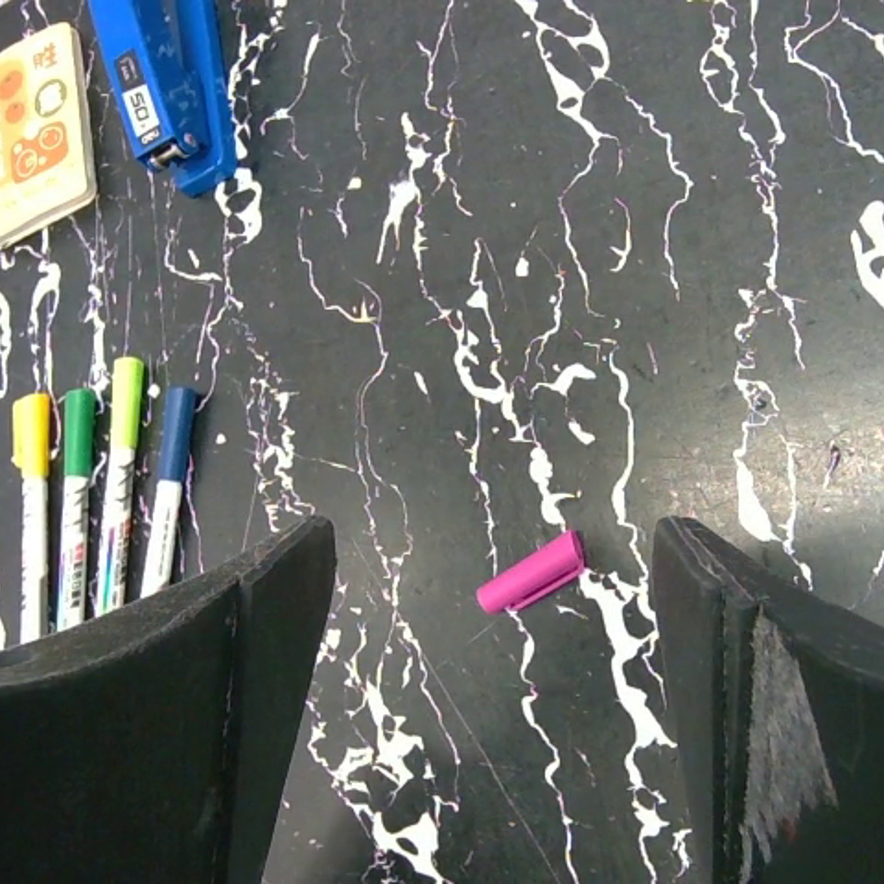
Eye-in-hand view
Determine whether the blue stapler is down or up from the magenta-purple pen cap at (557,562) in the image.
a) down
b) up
b
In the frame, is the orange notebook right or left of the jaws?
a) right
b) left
b
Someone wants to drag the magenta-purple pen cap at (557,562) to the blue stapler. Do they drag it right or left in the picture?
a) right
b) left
b
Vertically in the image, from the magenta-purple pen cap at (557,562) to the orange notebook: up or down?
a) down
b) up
b
